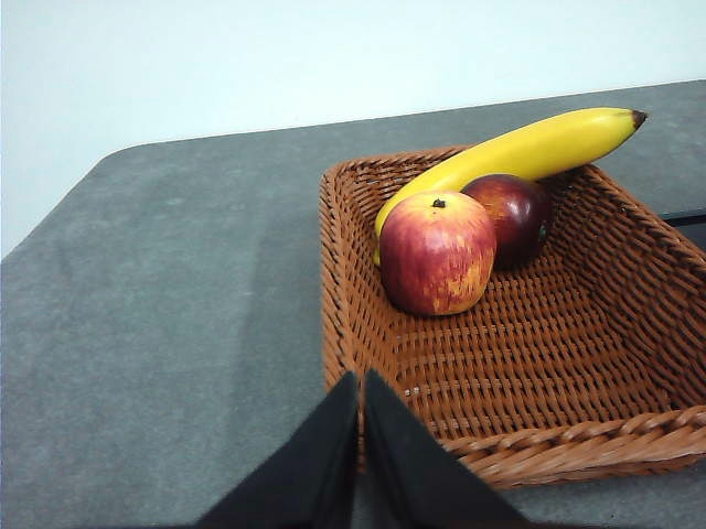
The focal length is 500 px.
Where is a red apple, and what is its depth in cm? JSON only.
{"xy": [437, 237], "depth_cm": 27.4}
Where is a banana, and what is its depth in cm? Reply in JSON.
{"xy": [557, 143], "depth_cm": 33.8}
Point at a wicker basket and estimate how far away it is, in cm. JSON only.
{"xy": [569, 377], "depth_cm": 26.3}
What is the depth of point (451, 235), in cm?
27.4
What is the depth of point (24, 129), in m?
0.65
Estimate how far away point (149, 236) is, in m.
0.45
